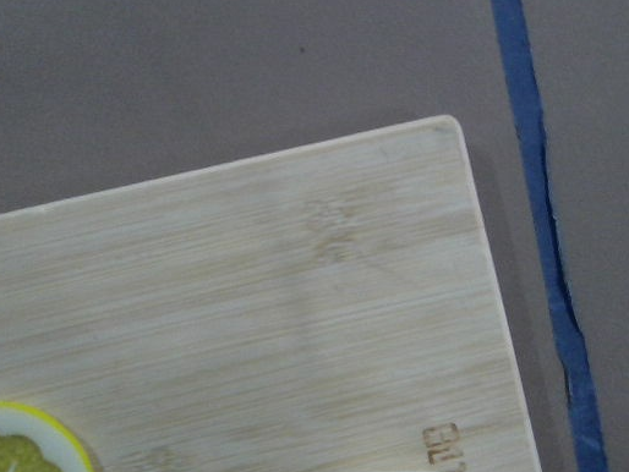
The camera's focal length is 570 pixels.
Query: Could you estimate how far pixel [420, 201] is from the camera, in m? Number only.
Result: 0.161
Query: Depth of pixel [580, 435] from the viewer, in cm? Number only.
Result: 17.4
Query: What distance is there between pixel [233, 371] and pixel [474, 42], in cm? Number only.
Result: 12.5
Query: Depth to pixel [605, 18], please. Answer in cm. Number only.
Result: 18.2
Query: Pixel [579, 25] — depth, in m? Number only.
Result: 0.181
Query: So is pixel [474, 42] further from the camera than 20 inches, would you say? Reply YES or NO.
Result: NO
